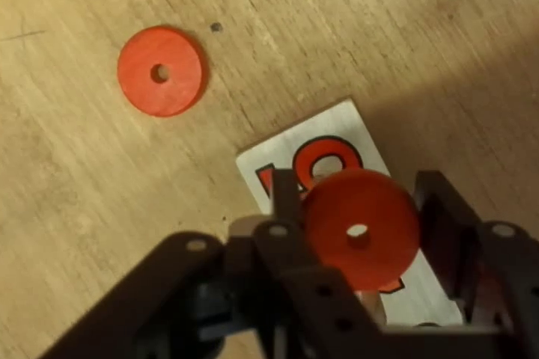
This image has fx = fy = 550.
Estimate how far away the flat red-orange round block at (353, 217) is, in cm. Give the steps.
Real span ≈ 3.6 cm
Edge pixels: (315, 184), (410, 266)
Span in the image = √((410 − 315)² + (266 − 184)²) = 125 px
Depth = focal length × real span / span in the image = 550 × 3.6 / 125 = 15.8 cm
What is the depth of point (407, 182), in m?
0.229
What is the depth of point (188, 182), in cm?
24.0
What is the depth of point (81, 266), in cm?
25.3
